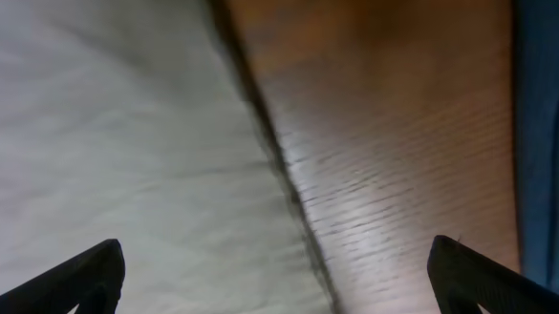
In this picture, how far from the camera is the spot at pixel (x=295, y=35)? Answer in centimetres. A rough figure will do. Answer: about 12 cm
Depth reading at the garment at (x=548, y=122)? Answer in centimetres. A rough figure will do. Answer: about 13 cm
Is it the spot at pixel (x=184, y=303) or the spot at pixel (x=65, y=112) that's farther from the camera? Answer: the spot at pixel (x=184, y=303)
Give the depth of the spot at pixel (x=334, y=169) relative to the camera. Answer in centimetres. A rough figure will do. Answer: about 14 cm
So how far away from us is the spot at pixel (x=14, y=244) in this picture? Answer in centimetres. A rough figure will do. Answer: about 18 cm
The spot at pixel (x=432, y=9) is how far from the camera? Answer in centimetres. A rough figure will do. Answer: about 11 cm
